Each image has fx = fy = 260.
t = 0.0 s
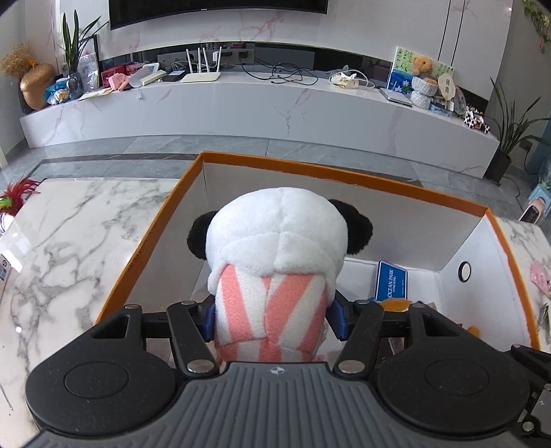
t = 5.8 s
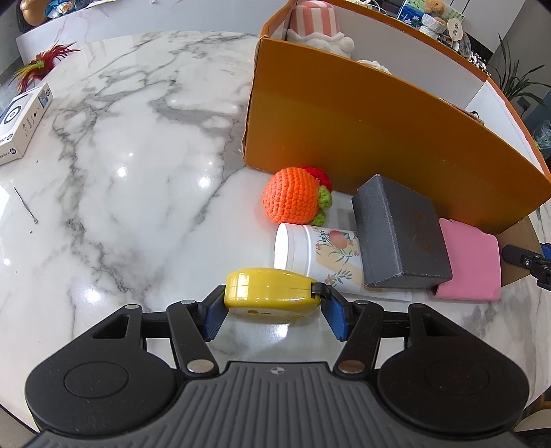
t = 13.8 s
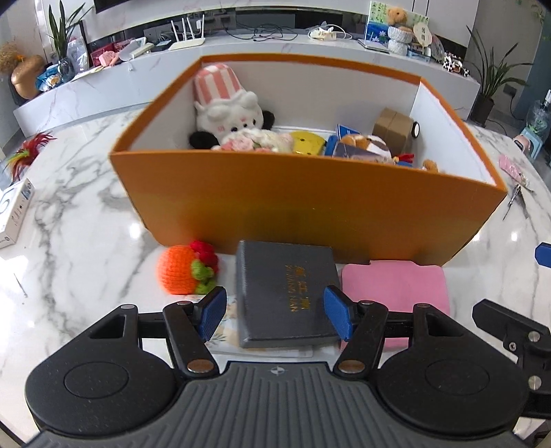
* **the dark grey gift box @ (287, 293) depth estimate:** 6.4 inches
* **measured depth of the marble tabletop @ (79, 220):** 9.8 inches
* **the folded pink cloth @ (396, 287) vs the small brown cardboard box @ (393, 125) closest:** the folded pink cloth
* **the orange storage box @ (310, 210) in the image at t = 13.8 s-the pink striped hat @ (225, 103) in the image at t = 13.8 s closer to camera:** the orange storage box
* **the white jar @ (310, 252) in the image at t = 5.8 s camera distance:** 6.0 inches
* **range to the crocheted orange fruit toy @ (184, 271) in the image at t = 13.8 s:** 7.0 inches
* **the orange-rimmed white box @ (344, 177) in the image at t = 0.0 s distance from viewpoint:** 8.0 inches
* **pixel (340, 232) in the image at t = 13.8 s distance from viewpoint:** 7.2 inches
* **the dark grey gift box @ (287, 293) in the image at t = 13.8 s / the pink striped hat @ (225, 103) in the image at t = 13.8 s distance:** 8.3 inches
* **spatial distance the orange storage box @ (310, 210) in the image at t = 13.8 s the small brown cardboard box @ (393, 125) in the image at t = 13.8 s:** 7.2 inches
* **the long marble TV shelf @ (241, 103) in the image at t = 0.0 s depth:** 44.1 inches
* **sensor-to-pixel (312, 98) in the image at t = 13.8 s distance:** 11.7 inches
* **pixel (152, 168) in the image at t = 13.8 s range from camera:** 5.8 inches
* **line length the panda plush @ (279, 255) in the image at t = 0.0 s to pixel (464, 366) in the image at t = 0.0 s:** 3.1 inches
